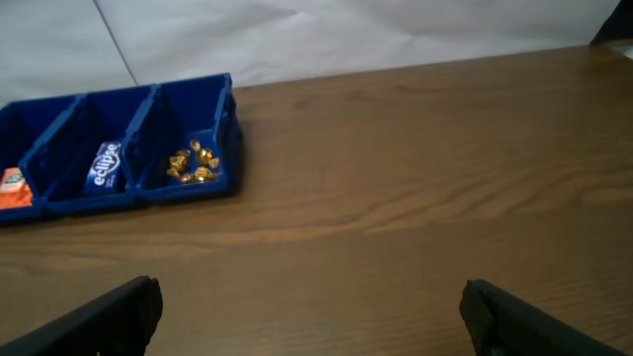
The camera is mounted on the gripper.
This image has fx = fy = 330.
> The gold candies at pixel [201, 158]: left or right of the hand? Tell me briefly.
left
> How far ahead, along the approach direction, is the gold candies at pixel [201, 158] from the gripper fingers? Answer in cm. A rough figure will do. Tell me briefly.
Close to 30 cm.
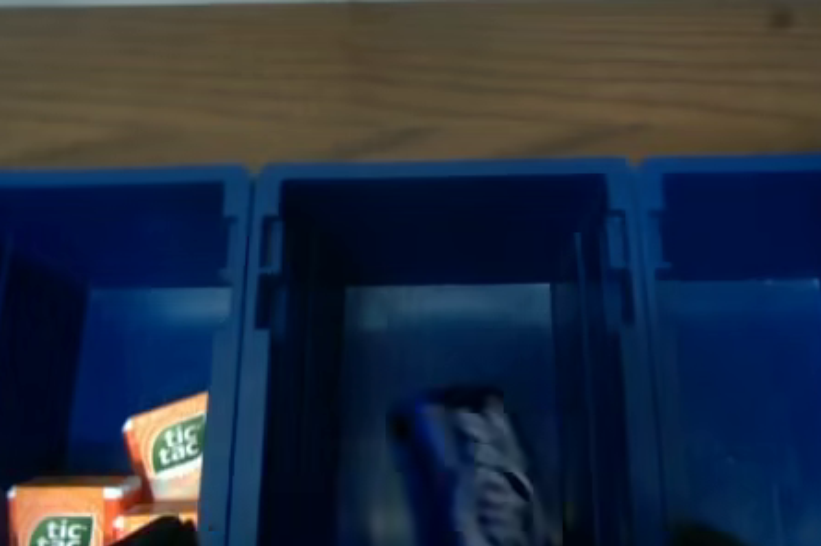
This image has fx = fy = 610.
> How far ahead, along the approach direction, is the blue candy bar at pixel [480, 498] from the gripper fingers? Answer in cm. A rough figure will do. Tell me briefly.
Close to 6 cm.
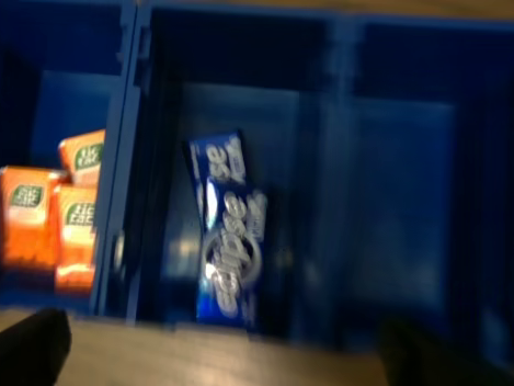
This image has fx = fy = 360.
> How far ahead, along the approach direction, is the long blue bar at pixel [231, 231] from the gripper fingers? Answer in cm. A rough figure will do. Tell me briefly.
Close to 9 cm.
